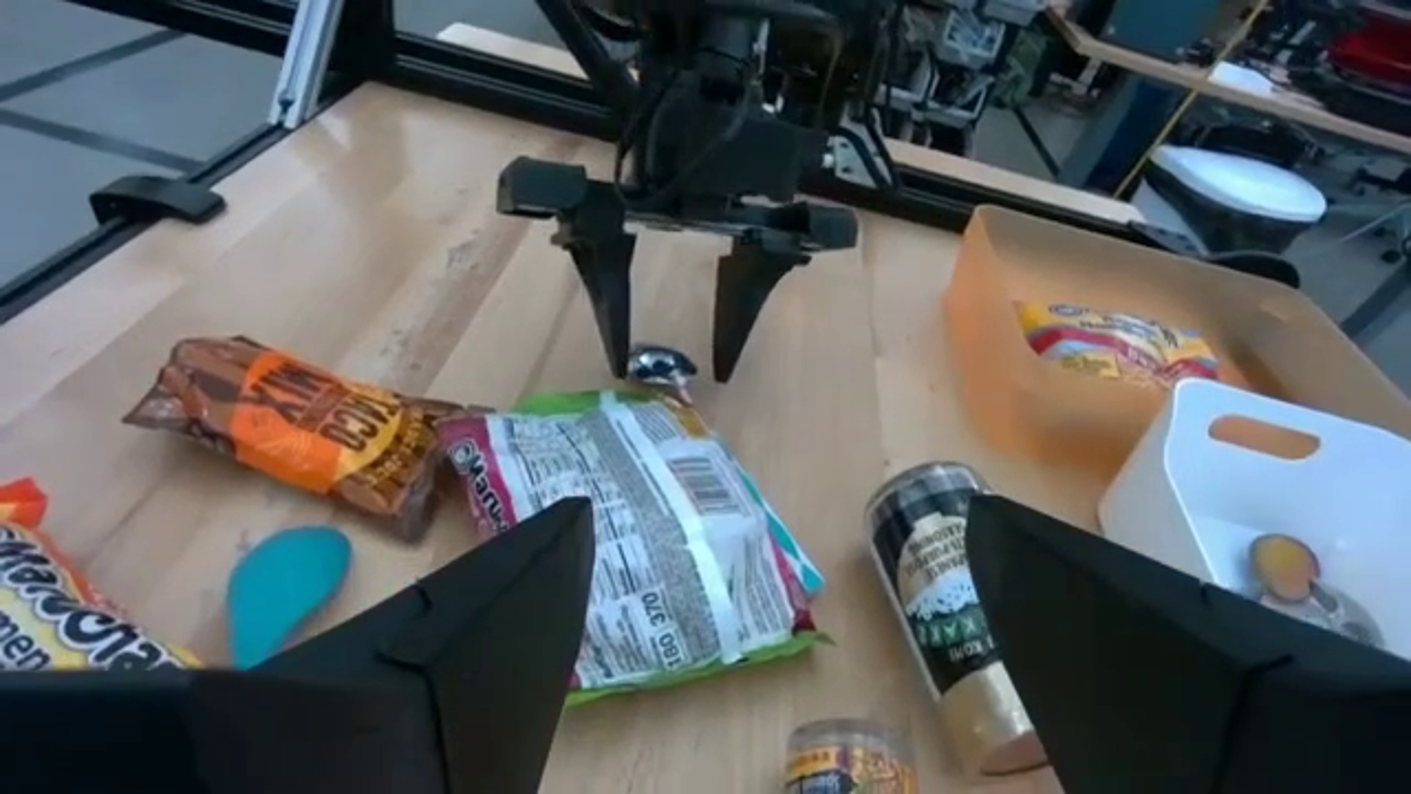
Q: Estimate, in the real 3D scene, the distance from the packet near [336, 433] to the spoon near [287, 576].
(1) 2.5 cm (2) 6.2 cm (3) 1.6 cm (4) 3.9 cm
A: 2
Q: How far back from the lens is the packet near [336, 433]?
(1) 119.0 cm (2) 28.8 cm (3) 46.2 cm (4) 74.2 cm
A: 2
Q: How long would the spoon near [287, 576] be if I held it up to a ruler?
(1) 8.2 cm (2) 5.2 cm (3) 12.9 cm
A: 2
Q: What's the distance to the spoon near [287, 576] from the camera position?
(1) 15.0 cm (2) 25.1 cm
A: 2
